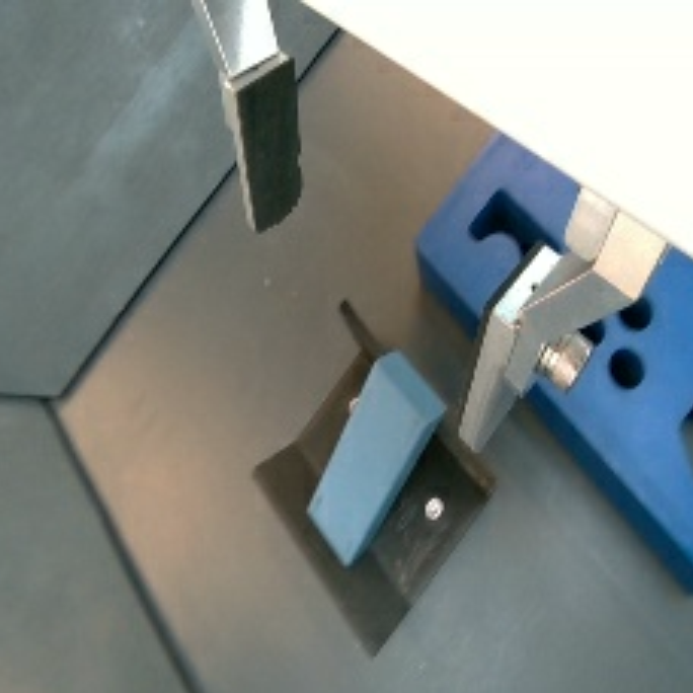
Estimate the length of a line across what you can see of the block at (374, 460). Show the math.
Real size ≈ 4.5 cm
Edge pixels: (338, 442), (406, 476)
Size in the image = √((406 - 338)² + (476 - 442)²) = 76 px
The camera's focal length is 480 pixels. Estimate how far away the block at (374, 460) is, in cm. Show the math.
Depth = focal length · real size / size in the image = 480 · 4.5 / 76 = 28.4 cm
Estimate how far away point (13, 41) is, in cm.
34.4
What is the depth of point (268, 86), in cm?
13.3
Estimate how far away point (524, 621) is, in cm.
30.0
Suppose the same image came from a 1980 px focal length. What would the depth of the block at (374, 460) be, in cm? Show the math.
Depth = focal length · real size / size in the image = 1980 · 4.5 / 76 = 117.2 cm
